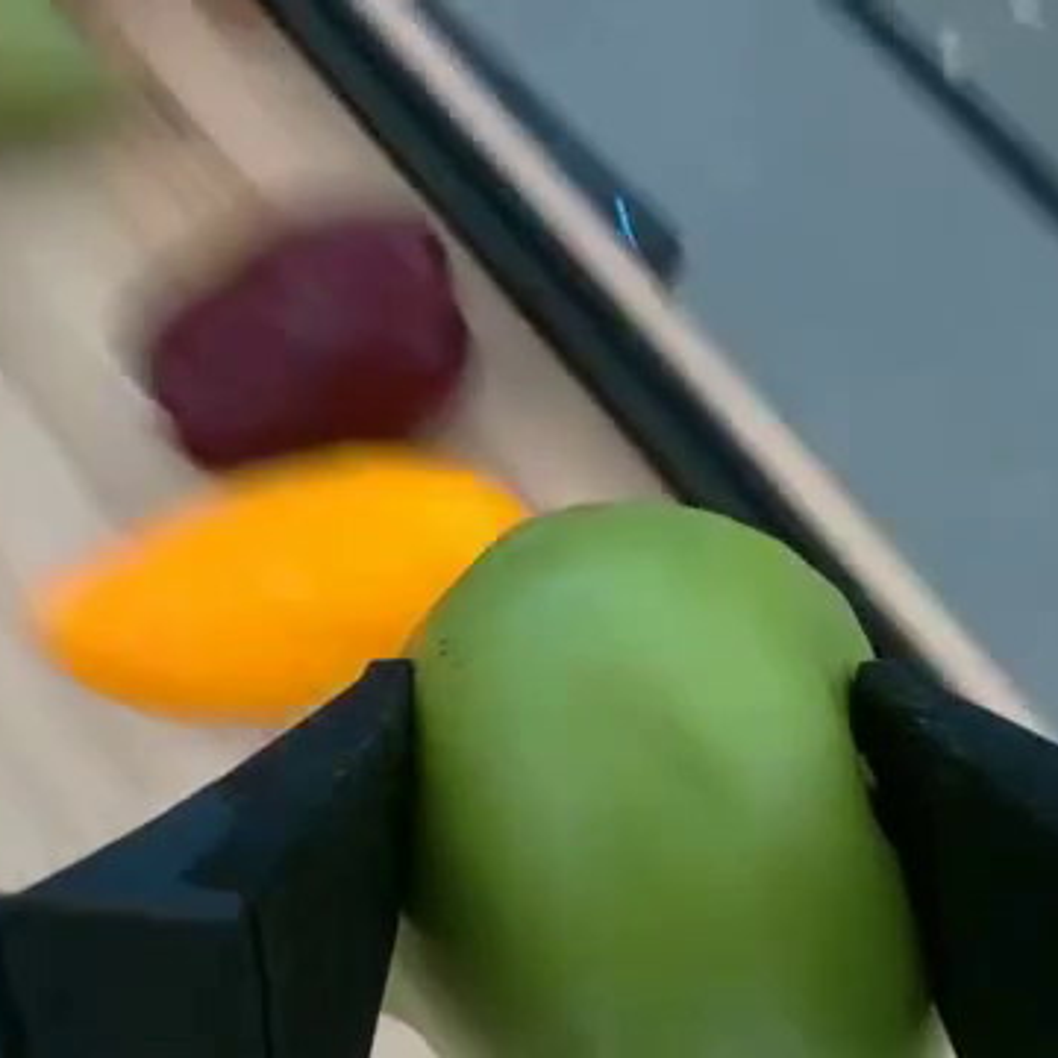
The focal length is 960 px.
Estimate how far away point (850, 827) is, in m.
0.089
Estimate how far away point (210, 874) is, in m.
0.061
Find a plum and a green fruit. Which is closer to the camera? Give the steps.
Plum: pixel (310, 357), depth: about 21.8 cm
Green fruit: pixel (662, 897), depth: about 8.3 cm
Depths: 8.3 < 21.8
Closer: green fruit
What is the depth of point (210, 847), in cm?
6.4
